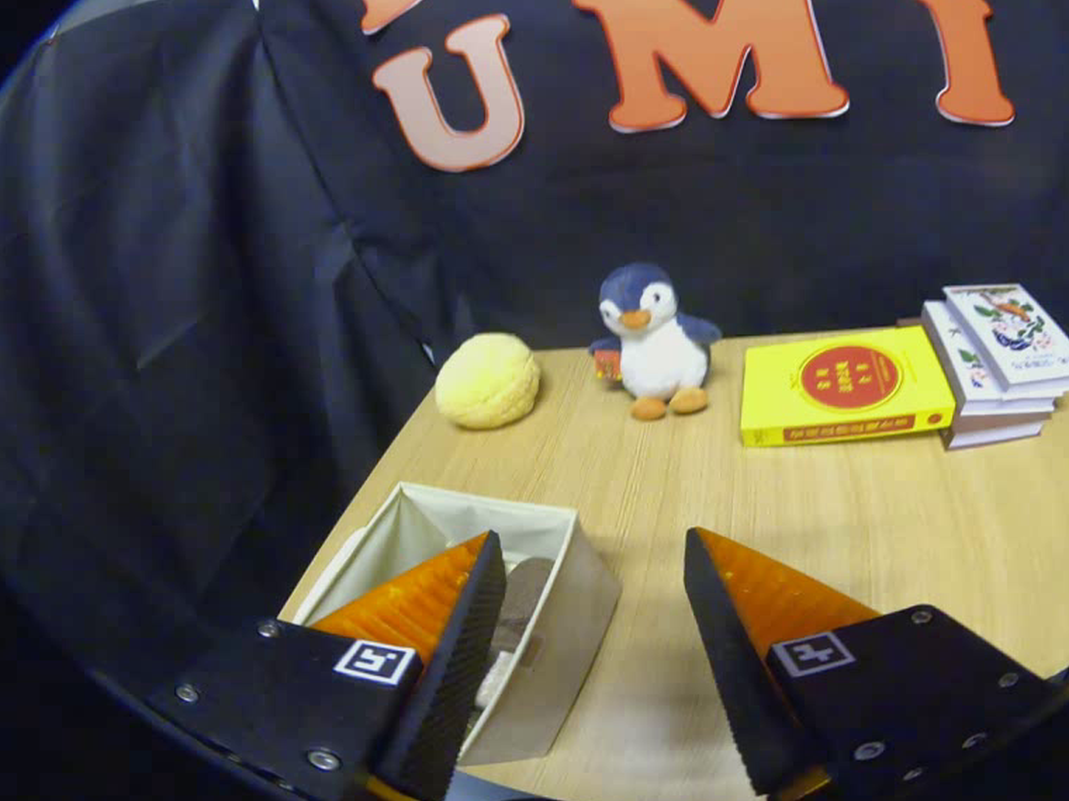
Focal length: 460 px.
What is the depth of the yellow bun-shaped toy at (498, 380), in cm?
67.9
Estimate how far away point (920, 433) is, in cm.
45.9
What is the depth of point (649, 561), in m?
0.435
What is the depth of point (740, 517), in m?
0.452
